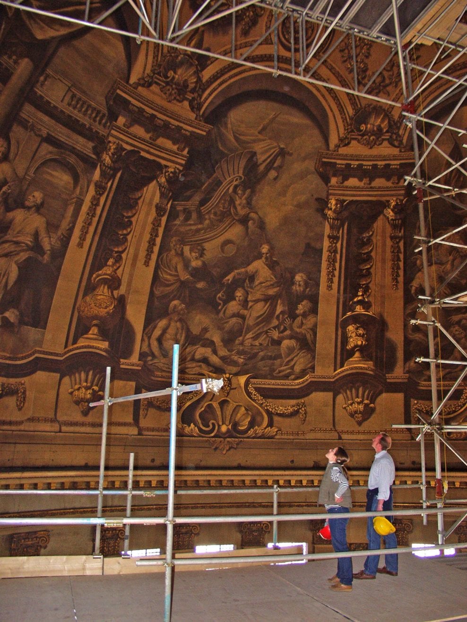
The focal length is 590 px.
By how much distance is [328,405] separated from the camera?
1285 centimetres

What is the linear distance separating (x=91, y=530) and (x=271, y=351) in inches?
200

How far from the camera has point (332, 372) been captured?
13.0 m

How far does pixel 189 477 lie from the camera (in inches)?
454

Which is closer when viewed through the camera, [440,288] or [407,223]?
[440,288]

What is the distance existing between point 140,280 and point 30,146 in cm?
323

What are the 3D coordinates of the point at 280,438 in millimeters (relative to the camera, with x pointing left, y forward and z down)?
(-995, 12531, 2691)

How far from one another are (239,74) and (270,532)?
9.25 m

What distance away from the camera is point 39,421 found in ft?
34.4

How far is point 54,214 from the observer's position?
35.8ft

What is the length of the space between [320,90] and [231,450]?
7707 mm

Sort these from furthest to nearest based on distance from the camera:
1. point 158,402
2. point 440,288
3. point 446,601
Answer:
point 158,402 → point 440,288 → point 446,601

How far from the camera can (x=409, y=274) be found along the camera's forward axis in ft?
43.5

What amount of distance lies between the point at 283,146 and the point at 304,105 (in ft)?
3.07

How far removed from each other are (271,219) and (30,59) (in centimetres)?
569

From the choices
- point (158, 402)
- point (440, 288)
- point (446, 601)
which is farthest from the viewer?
point (158, 402)

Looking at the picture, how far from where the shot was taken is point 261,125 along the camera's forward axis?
12664mm

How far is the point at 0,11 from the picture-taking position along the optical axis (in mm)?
9203

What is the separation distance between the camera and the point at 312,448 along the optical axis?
12578 millimetres

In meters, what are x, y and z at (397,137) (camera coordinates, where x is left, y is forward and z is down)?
(-3.52, 12.70, -3.73)

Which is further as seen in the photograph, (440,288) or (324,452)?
(324,452)

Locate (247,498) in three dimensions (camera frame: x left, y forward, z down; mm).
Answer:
(-283, 12023, 3800)

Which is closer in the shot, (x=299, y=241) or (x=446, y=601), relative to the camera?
(x=446, y=601)
